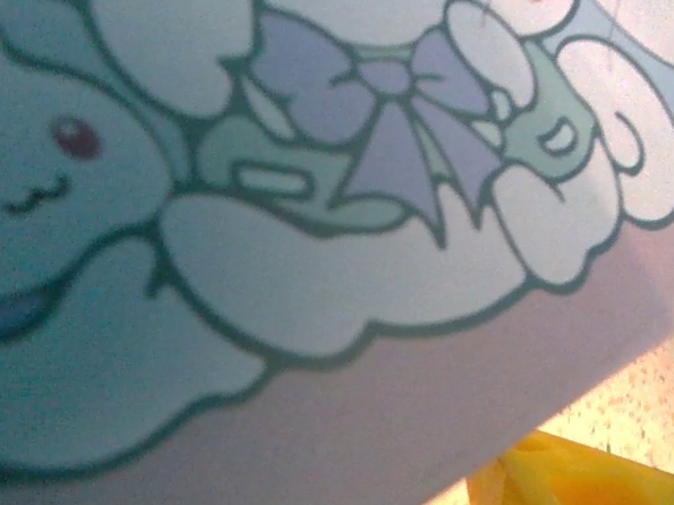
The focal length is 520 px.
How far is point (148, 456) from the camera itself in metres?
0.044

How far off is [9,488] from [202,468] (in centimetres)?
1.5

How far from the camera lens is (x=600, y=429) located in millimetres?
151

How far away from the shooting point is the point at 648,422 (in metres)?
0.163

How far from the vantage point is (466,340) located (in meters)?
0.059

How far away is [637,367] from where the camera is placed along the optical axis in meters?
0.167

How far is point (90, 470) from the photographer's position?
1.65 inches

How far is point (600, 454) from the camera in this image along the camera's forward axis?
0.072 meters

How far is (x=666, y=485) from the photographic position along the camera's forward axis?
64 millimetres

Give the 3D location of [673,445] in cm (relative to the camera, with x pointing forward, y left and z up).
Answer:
(16.8, -11.4, -6.5)

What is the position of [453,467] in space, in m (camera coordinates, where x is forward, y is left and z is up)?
(0.058, -0.013, -0.025)

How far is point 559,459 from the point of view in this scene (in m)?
0.071

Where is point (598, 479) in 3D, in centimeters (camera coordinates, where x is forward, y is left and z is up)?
(6.8, -3.5, -3.1)
